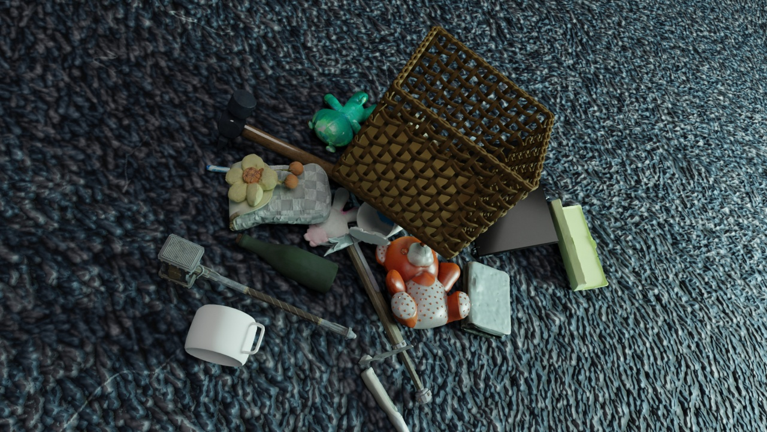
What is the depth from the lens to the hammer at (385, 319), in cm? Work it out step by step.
Opposite edges: (348, 238), (428, 403)
Physical size across the view ≈ 31.4 cm
Apparent size = sqrt((428 - 348)^2 + (403 - 238)^2) = 183 px
Focal length ≈ 550 px
Distance from the camera = focal length * physical size / apparent size = 550 * 31.4 / 183 = 94.4 cm
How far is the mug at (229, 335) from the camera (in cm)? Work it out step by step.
Opposite edges: (190, 324), (259, 348)
Physical size across the view ≈ 10.8 cm
Apparent size = sqrt((259 - 190)^2 + (348 - 324)^2) = 73 px
Distance from the camera = focal length * physical size / apparent size = 550 * 10.8 / 73 = 81.4 cm
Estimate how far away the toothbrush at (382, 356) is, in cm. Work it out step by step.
Opposite edges: (358, 362), (412, 345)
Physical size across the view ≈ 8.7 cm
Apparent size = sqrt((412 - 358)^2 + (362 - 345)^2) = 57 px
Distance from the camera = focal length * physical size / apparent size = 550 * 8.7 / 57 = 83.9 cm
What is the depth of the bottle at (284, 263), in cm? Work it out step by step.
Opposite edges: (236, 239), (334, 280)
Physical size across the view ≈ 17.7 cm
Apparent size = sqrt((334 - 236)^2 + (280 - 239)^2) = 106 px
Distance from the camera = focal length * physical size / apparent size = 550 * 17.7 / 106 = 91.8 cm
